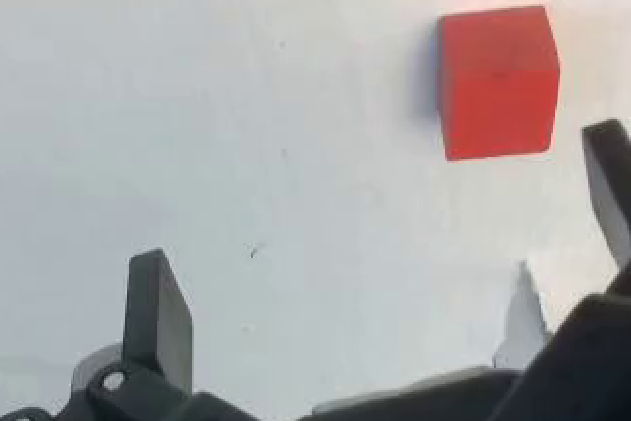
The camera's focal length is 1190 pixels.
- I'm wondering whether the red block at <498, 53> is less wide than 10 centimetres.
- Yes.
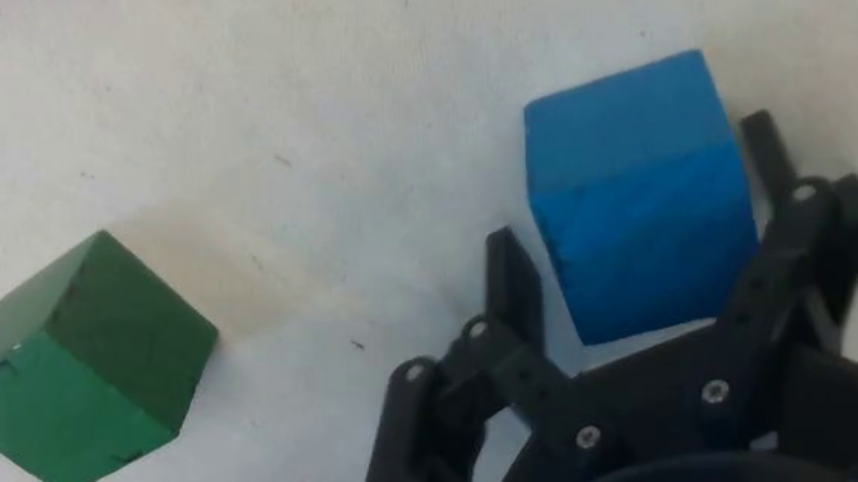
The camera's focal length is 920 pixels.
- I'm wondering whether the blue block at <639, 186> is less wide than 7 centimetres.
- Yes.
